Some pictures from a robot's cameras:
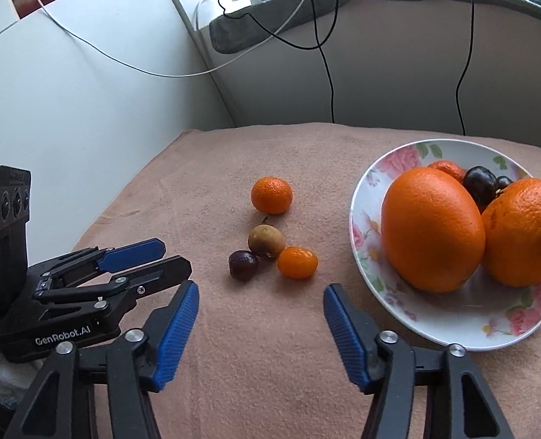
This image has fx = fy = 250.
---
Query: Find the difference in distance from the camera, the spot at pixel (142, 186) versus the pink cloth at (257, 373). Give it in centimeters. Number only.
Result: 23.6
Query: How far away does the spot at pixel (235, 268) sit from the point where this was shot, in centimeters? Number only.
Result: 19.2
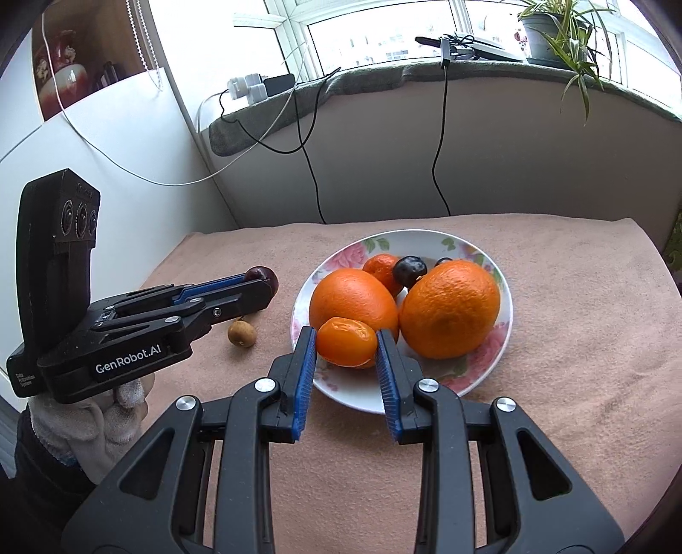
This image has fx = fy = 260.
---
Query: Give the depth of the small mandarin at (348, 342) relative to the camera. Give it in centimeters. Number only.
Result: 10.9
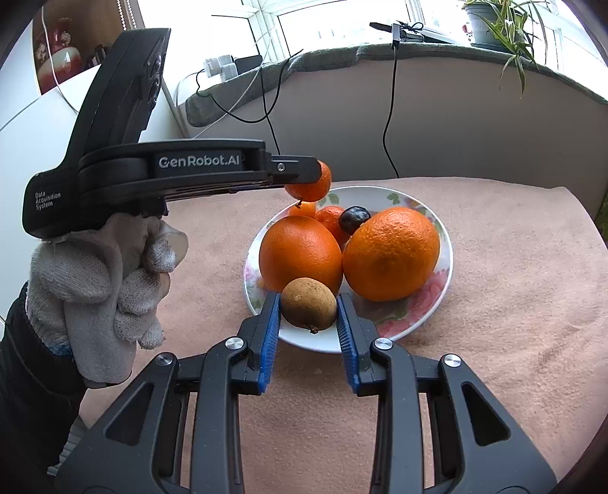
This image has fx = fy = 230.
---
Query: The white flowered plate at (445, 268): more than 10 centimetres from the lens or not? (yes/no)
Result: Yes
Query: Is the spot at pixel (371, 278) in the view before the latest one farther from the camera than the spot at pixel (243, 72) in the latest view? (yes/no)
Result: No
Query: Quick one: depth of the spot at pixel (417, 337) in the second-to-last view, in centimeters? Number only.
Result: 15.4
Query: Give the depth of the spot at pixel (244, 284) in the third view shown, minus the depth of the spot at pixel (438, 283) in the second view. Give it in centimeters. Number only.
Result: 4.0
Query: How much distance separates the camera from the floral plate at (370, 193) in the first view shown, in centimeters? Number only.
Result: 17.8
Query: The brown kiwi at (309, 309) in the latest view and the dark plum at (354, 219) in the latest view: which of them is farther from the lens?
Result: dark plum
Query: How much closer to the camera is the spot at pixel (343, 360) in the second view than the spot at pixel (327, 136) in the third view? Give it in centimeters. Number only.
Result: 31.2
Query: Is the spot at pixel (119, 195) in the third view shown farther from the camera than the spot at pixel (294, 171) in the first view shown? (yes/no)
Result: No
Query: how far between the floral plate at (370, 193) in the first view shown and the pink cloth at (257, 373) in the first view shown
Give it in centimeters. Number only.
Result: 14.9
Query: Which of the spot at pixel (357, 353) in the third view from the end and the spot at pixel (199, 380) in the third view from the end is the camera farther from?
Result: spot at pixel (199, 380) in the third view from the end
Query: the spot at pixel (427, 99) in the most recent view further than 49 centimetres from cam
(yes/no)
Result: No
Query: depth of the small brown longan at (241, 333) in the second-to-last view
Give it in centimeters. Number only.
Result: 23.6
